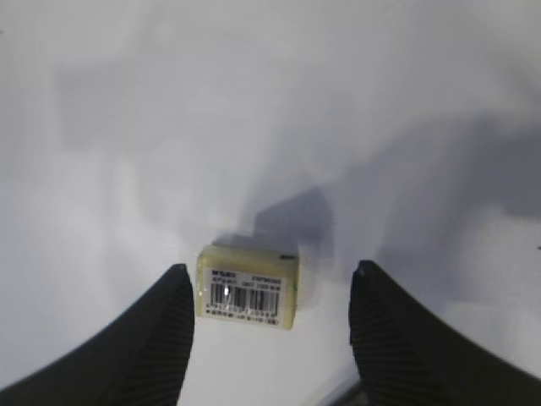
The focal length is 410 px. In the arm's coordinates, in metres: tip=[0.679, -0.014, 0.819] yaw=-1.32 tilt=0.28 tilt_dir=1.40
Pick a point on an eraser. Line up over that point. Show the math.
Eraser: pixel (248, 288)
Where the gripper would land: (275, 258)
Gap right in the image: about -0.008 m
Gap up in the image: about -0.010 m
Image right, in the arm's axes = (cos(yaw), sin(yaw)) = (cos(-1.32), sin(-1.32)) = (0.248, -0.969)
Image up, in the arm's axes = (-sin(yaw), cos(yaw)) = (0.969, 0.248)
Move = gap right * image right + gap up * image up = -0.008 * (0.248, -0.969) + (-0.010) * (0.969, 0.248) = (-0.012, 0.005) m
Goal = tip + move = (0.679, -0.014) + (-0.012, 0.005) = (0.667, -0.009) m
Distance to move = sqrt((-0.012)^2 + 0.005^2) = 0.013 m
Already lined up (within 0.02 m)? 0.013 < 0.02, so yes
